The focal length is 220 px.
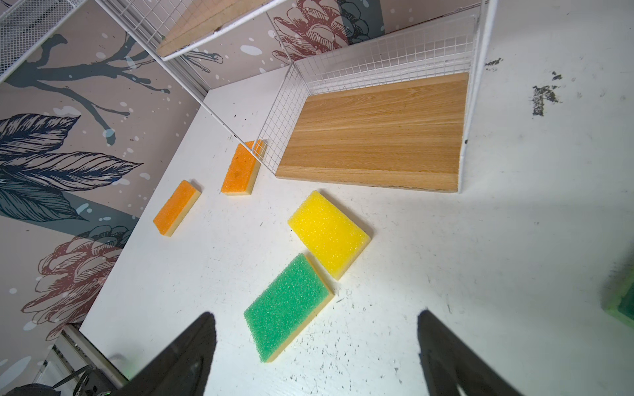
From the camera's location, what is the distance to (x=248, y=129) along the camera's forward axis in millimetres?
553

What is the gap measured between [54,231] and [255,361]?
592 mm

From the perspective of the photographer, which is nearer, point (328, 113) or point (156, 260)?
point (328, 113)

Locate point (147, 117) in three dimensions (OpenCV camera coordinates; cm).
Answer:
(-51.6, -22.0, 67.7)

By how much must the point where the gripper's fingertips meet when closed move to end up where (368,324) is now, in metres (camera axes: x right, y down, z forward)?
(0.061, 0.091, 0.165)

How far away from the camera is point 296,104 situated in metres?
0.51

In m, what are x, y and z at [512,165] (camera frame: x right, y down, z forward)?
(0.233, -0.032, 0.263)

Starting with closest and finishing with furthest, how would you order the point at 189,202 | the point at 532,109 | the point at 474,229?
1. the point at 474,229
2. the point at 532,109
3. the point at 189,202

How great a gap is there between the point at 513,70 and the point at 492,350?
339mm

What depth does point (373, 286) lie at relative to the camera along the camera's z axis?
0.27 metres

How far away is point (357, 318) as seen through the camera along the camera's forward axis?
267 mm

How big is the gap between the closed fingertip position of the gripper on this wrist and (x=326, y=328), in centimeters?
21.2

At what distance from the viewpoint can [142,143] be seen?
2.192 ft

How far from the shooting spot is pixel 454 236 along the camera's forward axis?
25.9 centimetres

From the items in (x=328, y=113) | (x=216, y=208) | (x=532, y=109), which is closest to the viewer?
(x=532, y=109)

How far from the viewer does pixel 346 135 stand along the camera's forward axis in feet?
1.25

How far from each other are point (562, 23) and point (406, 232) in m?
0.35

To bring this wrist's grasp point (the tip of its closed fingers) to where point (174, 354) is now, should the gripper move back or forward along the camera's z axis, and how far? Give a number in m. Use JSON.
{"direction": "back", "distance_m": 0.025}

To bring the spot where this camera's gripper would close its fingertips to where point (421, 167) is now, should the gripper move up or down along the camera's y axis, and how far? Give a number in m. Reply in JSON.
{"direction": "up", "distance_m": 0.084}

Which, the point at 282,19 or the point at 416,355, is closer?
the point at 416,355

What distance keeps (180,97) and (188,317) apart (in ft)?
2.23

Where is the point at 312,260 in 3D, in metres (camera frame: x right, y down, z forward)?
(-0.005, 0.090, 0.323)

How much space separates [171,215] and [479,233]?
57.5 centimetres

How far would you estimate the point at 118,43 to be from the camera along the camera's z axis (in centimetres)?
61.2

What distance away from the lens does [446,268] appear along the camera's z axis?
0.25 m

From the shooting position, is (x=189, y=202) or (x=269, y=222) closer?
(x=269, y=222)

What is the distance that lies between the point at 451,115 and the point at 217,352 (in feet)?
1.53
